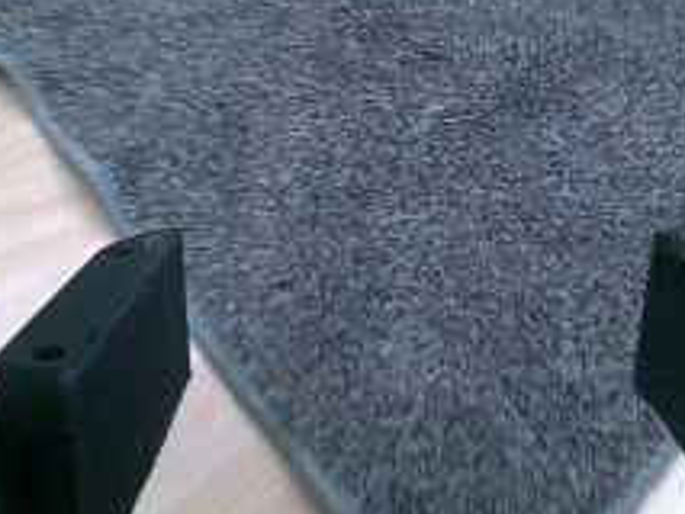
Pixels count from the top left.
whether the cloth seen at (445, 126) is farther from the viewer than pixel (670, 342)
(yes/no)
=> Yes.
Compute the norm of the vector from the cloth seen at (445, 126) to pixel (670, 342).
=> Roughly 140 millimeters.
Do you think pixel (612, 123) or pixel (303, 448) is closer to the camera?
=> Pixel (303, 448).
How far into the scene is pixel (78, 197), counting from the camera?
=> Roughly 197 millimeters.
